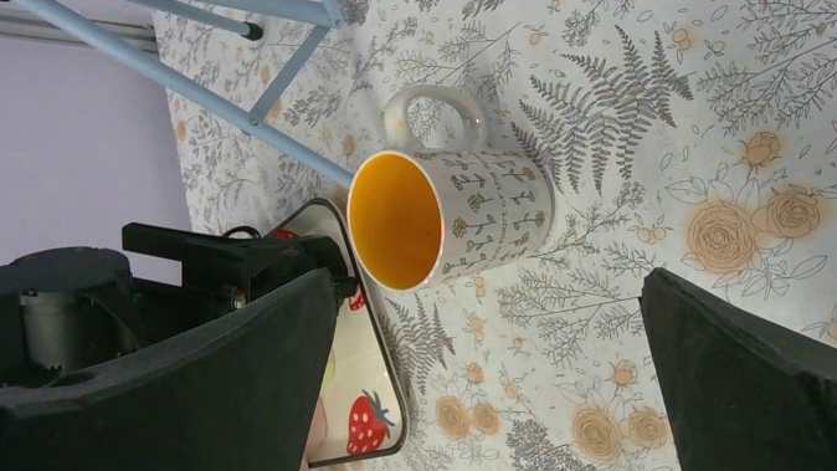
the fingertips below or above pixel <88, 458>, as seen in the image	above
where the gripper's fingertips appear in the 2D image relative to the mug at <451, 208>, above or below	below
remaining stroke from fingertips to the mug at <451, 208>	11.6cm
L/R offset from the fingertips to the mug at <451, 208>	left 2.2cm
